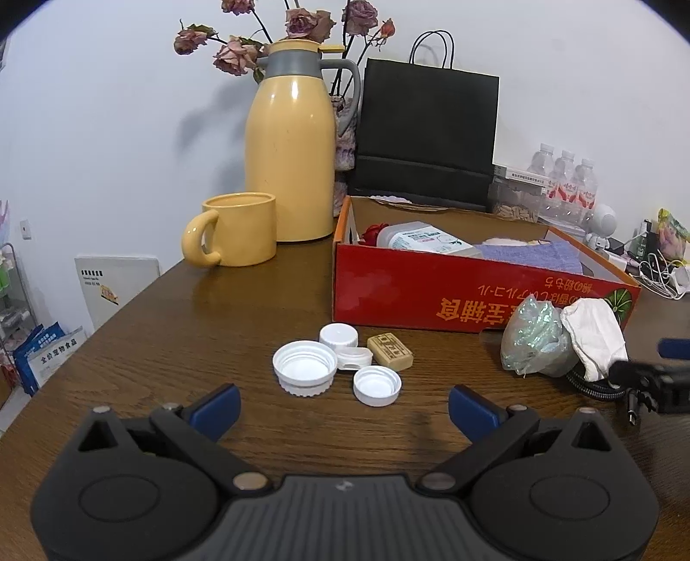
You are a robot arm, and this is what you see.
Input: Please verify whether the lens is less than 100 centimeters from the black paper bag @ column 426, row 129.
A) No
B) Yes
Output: B)
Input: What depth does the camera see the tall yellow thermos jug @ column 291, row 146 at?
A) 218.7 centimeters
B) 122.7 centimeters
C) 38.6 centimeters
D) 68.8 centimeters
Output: C)
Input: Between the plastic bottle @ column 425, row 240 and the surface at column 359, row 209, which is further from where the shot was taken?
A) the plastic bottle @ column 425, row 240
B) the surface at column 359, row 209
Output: B)
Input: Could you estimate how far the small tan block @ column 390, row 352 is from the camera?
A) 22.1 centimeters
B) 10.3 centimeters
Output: A)
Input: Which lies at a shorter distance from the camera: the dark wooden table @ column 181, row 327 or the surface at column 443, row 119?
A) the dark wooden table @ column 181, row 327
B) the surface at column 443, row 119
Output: A)
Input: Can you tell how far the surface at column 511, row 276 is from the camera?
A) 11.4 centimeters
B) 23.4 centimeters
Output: B)
